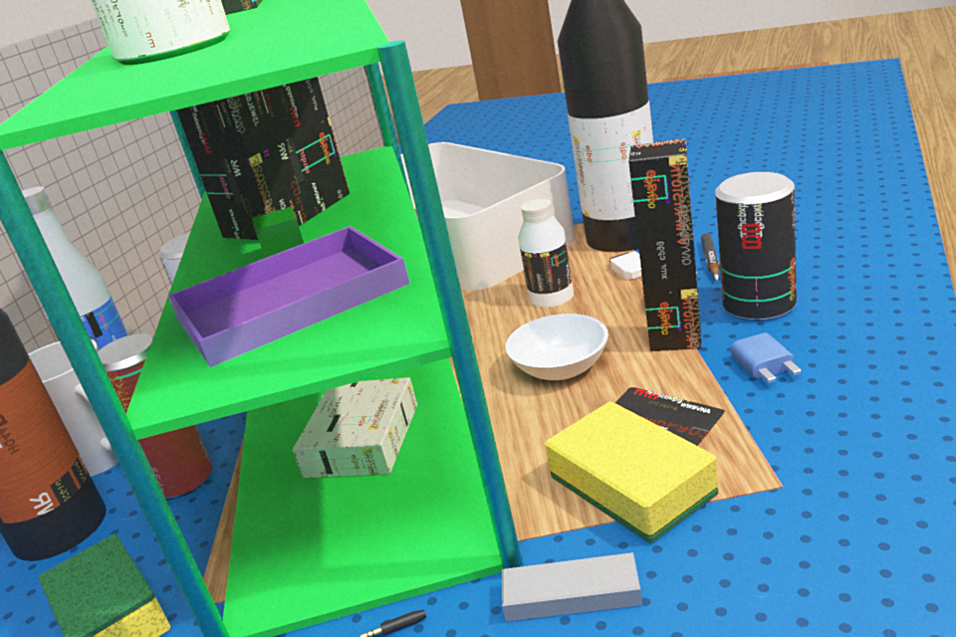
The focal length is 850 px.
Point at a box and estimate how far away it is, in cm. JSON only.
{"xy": [357, 429], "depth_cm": 68.1}
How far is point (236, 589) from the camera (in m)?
0.589
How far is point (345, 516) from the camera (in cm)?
63.6
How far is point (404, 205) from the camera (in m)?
0.709
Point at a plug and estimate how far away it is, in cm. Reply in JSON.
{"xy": [397, 623], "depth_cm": 53.6}
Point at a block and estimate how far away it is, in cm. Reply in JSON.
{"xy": [277, 231], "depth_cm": 63.6}
